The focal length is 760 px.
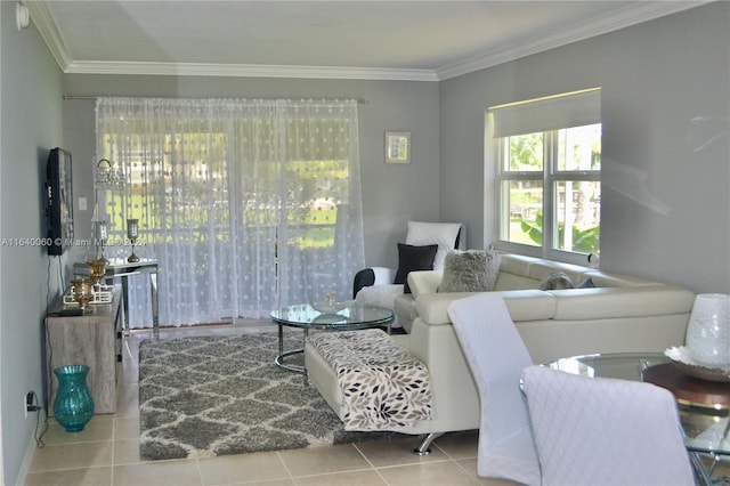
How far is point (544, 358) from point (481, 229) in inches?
126

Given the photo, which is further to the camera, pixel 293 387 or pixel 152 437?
pixel 293 387

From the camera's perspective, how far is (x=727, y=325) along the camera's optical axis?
2.58 meters

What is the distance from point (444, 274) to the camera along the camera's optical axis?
5.89m

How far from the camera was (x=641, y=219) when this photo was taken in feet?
16.1

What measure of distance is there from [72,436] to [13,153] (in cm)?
158

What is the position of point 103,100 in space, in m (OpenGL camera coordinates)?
(-2.35, 1.28, -6.84)

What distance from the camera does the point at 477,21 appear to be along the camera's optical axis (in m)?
5.15

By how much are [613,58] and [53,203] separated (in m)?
3.77

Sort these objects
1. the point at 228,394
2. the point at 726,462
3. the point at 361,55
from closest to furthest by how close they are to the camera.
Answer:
the point at 726,462
the point at 228,394
the point at 361,55

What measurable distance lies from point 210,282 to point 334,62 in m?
2.36

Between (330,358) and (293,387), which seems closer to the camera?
(330,358)

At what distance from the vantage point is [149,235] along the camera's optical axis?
7031mm

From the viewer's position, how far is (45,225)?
4.76m

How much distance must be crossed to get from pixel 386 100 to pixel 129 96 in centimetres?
245

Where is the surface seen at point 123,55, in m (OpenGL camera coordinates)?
(-2.04, 1.58, -6.43)

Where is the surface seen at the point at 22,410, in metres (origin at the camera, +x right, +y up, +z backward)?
(-1.63, -0.80, -3.63)

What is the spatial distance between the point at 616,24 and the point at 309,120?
3.22 m

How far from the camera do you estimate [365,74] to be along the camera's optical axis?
7484mm

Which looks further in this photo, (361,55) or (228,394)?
(361,55)

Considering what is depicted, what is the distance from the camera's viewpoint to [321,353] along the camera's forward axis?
167 inches

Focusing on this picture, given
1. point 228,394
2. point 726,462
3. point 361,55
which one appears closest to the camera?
point 726,462

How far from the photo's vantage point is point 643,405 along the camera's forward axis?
181 cm
